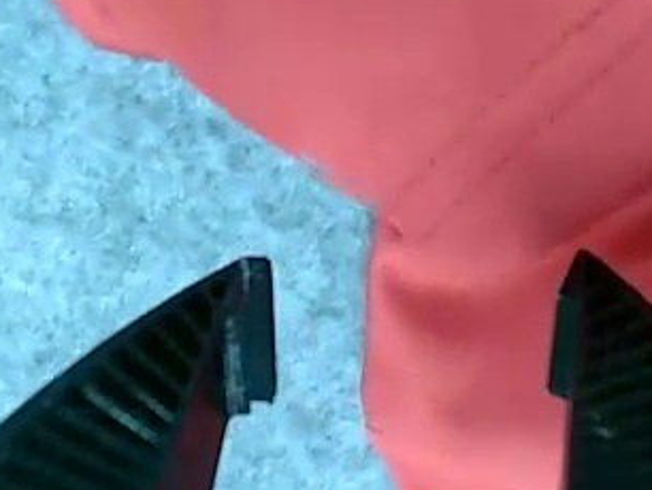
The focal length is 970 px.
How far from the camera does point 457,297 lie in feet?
0.549

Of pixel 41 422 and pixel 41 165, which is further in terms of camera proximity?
pixel 41 165

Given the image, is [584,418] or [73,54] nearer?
[584,418]

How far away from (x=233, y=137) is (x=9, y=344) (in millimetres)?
61

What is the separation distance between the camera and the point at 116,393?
106 mm

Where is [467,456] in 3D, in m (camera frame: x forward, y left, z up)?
(0.183, -0.026, -0.038)

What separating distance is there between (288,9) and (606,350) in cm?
6.9

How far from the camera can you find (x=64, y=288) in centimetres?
17.6

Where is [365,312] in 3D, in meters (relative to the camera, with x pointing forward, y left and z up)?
(0.174, -0.007, -0.012)

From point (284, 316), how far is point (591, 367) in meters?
0.079

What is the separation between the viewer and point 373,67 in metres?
0.148

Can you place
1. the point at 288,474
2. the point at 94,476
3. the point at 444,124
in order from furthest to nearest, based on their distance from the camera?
the point at 288,474, the point at 444,124, the point at 94,476

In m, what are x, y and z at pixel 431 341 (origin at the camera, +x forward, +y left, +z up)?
(0.171, -0.018, -0.017)

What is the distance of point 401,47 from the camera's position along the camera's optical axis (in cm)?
14.6

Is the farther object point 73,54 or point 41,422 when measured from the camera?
point 73,54

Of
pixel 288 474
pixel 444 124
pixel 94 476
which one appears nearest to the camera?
pixel 94 476

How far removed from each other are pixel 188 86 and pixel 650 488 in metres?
0.097

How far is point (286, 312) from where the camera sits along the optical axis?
17.7 centimetres

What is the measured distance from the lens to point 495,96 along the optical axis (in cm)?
14.9

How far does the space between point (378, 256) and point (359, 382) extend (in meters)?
0.029

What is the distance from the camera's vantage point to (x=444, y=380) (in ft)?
0.571

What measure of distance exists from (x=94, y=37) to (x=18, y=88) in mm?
18

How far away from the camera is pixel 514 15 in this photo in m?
0.144
